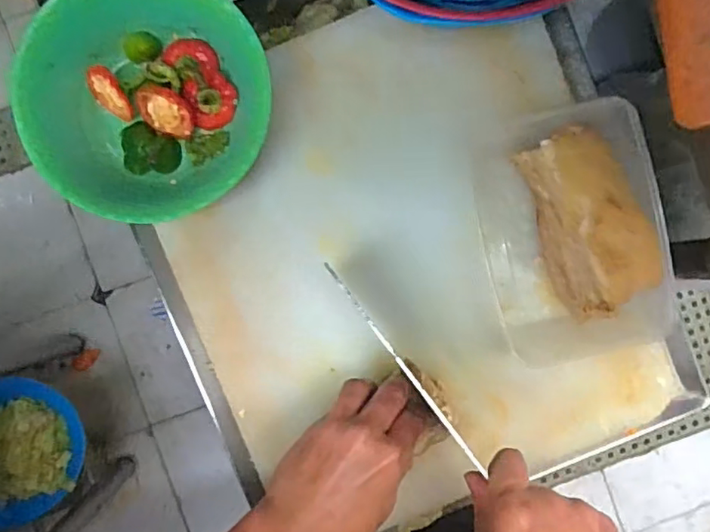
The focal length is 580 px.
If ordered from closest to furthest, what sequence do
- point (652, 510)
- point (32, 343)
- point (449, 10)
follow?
point (449, 10)
point (32, 343)
point (652, 510)

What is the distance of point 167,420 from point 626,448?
100.5 centimetres

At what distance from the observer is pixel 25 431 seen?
34.97 inches

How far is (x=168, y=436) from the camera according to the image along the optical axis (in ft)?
3.949

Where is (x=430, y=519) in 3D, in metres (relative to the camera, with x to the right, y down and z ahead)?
(0.062, 0.211, 0.474)

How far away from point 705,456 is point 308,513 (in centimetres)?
128.1

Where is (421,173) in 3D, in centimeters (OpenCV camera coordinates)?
(5.3, -7.4, 47.0)

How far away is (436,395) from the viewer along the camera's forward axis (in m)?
0.438

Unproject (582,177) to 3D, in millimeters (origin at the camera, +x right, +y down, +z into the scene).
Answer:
(156, -60, 409)

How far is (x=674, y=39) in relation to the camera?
397mm

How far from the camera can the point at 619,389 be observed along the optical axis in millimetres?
476

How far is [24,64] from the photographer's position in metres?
0.392

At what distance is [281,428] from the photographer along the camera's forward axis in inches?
18.12

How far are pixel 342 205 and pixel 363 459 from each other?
8.04 inches

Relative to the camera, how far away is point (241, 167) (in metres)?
0.407

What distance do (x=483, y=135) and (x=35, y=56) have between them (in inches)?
12.99

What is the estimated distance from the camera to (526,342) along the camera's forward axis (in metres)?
0.473

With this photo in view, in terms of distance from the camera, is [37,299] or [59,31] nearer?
[59,31]

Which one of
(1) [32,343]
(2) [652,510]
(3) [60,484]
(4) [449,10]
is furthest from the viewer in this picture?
(2) [652,510]

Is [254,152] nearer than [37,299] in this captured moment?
Yes

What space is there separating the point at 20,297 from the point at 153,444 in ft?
1.324

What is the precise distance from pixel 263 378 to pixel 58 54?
28.0 cm

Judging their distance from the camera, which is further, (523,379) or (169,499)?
(169,499)
